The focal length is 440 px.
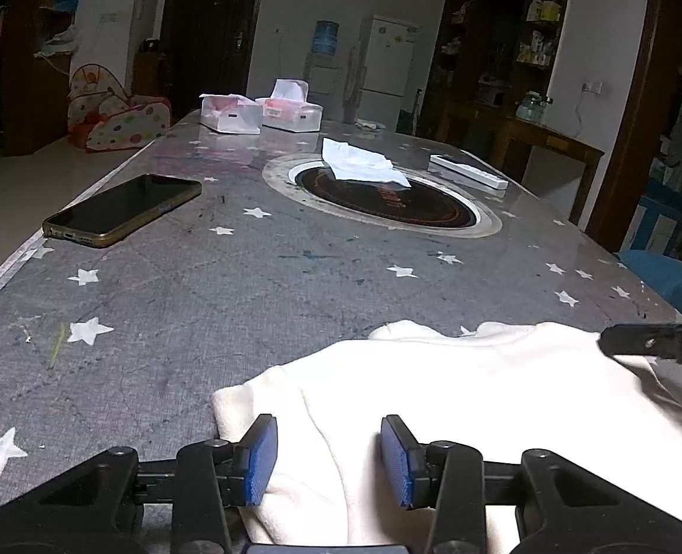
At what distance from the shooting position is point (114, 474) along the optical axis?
7.4 cm

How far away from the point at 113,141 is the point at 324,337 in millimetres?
3408

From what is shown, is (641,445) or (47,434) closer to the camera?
(47,434)

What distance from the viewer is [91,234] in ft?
0.971

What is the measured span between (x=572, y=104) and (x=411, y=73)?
95.24 inches

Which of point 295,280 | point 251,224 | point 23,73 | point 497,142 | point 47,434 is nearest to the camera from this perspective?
point 47,434

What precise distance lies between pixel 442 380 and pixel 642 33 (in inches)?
110.41

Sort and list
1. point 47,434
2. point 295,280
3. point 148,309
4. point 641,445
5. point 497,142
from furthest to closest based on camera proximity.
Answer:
point 497,142, point 295,280, point 148,309, point 641,445, point 47,434

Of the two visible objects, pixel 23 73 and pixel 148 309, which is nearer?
pixel 148 309

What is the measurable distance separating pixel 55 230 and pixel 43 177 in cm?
279.1

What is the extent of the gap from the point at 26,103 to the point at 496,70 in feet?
13.685

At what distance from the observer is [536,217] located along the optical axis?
63.0cm

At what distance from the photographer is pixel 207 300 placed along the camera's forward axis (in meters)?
0.261

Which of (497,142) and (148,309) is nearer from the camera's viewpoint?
(148,309)

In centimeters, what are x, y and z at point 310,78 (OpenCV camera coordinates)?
(-32.6, -223.0, 453.5)

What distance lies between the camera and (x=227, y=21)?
4.129 m

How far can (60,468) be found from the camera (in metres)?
0.135

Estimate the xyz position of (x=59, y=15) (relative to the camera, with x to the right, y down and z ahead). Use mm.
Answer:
(-2441, -2415, 2778)

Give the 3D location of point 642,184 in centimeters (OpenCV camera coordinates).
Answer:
(188.1, -62.8, 222.7)

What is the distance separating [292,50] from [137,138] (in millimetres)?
2219

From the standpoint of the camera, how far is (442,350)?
212 mm

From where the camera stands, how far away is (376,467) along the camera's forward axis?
0.488 feet

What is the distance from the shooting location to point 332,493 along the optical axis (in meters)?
0.136
